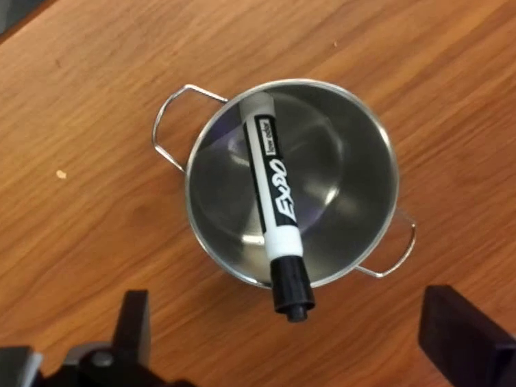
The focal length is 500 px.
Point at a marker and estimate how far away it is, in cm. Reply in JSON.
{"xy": [284, 247], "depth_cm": 21.2}
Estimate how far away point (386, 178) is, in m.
0.225
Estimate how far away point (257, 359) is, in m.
0.319
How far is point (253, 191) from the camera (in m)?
0.287
